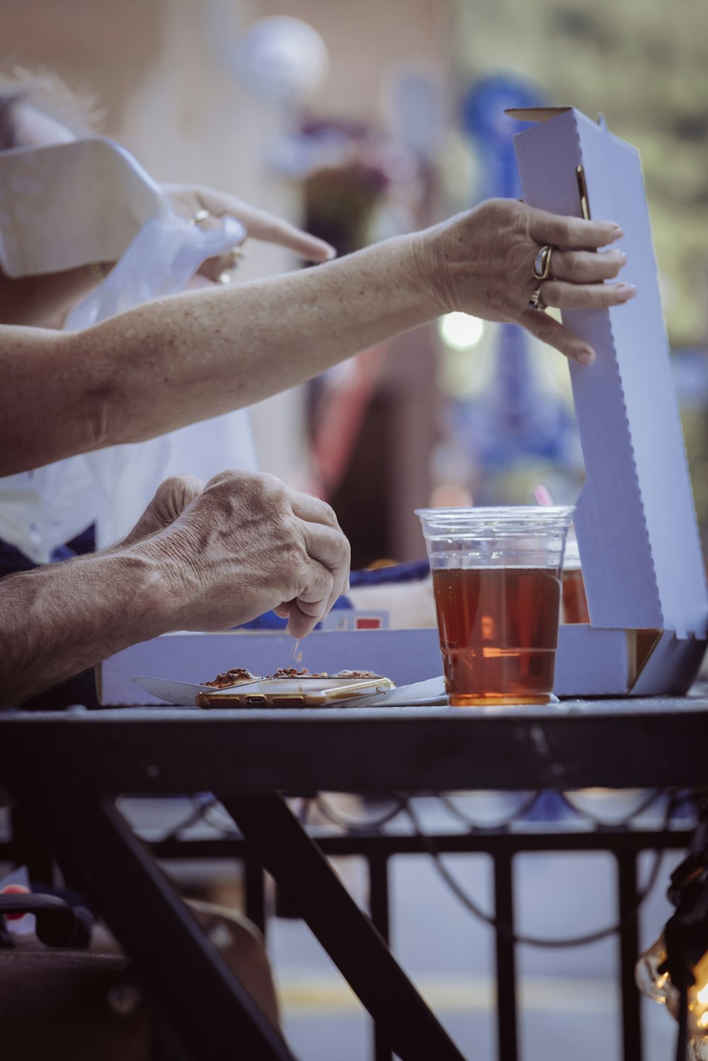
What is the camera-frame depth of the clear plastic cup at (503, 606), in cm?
357.4
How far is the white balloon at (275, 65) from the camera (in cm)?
1547.8
